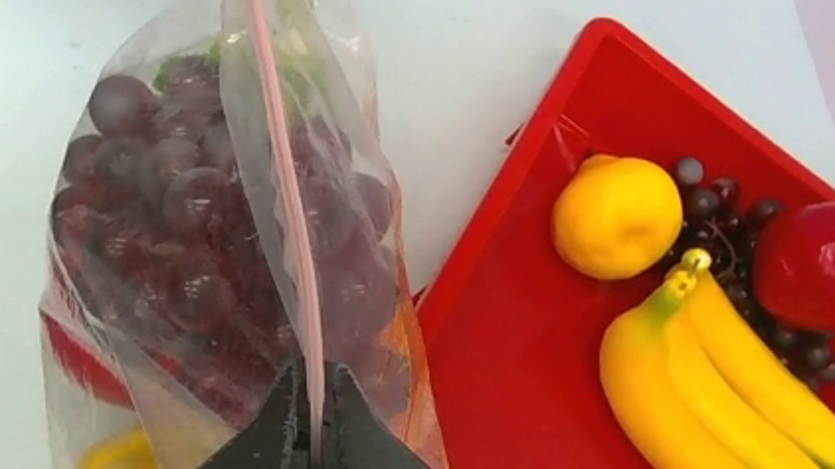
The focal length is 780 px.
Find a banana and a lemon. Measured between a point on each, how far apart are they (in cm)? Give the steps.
Banana: pixel (735, 347), depth ≈ 46.8 cm
Lemon: pixel (620, 212), depth ≈ 45.4 cm
Offset in the image plane ≈ 11.0 cm
Depth offset = 46.8 − 45.4 = 1.4 cm
Straight-line distance = √(offset in the image plane² + depth offset²) = √(11.0² + 1.4²) = 11.1 cm
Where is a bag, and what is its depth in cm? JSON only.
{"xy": [228, 228], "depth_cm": 19.2}
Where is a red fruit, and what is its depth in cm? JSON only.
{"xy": [826, 258], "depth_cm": 43.6}
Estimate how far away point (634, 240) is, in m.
0.46
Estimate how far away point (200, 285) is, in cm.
19.1
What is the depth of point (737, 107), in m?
0.61
